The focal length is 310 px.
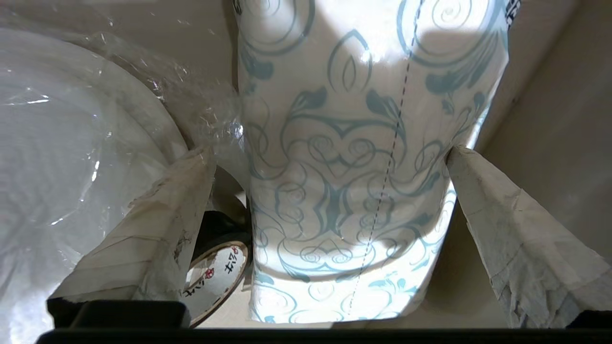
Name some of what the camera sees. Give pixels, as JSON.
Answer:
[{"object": "white packet", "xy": [354, 190]}]

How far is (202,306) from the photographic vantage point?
0.161 meters

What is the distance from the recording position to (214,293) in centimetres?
16.4
